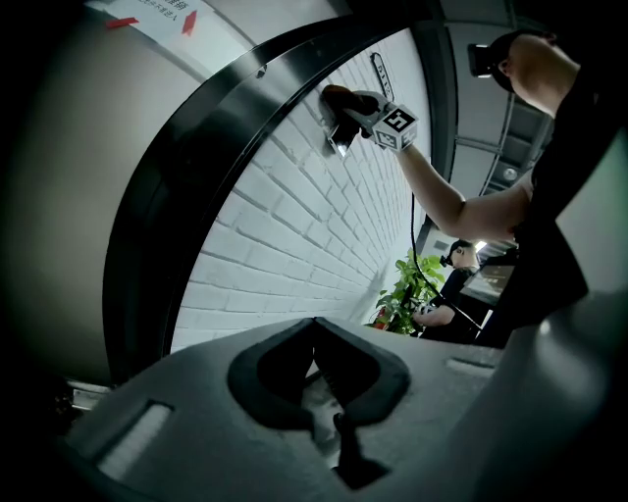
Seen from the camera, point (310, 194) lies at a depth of 37.9cm.
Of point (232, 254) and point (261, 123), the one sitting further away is point (232, 254).
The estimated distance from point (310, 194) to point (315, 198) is 2.3cm.
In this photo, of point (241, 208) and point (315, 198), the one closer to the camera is point (241, 208).
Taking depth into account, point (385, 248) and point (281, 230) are 101.3cm apart.
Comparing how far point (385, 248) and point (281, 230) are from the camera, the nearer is point (281, 230).
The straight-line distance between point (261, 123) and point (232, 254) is 24.9cm.
